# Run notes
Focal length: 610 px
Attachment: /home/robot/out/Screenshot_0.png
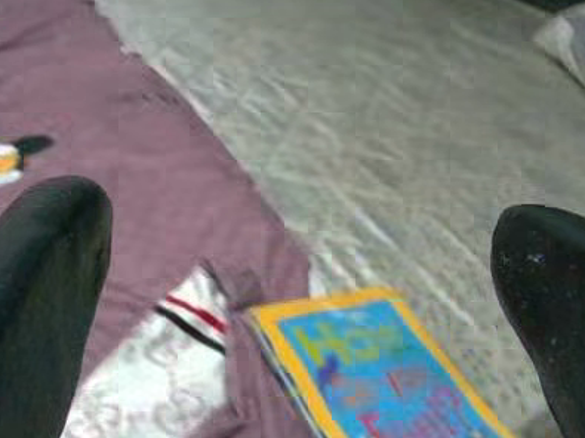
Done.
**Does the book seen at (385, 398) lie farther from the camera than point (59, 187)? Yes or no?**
Yes.

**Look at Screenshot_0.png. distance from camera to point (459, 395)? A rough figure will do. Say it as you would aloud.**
Five hundred seven millimetres.

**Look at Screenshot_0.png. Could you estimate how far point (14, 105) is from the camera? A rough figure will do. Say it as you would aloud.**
Seven hundred fifty-nine millimetres.

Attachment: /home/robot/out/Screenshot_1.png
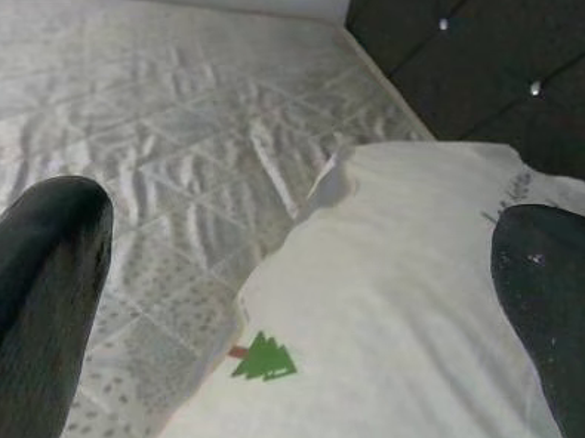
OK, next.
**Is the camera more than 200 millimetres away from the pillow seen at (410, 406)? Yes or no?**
Yes.

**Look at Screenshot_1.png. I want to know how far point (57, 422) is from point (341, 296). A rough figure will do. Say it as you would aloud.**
Three hundred sixty-three millimetres.

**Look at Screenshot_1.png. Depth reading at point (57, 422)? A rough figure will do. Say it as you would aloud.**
Eighty-three millimetres.

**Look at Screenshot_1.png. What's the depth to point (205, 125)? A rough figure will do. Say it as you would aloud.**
Eight hundred ninety-two millimetres.

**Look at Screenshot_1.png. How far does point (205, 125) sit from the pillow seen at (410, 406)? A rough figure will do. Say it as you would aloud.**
Six hundred fourteen millimetres.

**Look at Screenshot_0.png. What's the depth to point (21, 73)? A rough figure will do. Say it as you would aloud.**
Eight hundred thirty millimetres.

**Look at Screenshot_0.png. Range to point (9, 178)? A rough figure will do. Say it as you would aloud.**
Six hundred forty-two millimetres.

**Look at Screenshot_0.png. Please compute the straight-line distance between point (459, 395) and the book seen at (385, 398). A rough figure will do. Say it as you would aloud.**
Seventy-four millimetres.

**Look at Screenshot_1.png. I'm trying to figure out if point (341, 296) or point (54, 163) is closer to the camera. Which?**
Point (341, 296).

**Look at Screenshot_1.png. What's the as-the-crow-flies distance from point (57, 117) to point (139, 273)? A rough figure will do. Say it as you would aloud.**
Three hundred twenty-four millimetres.

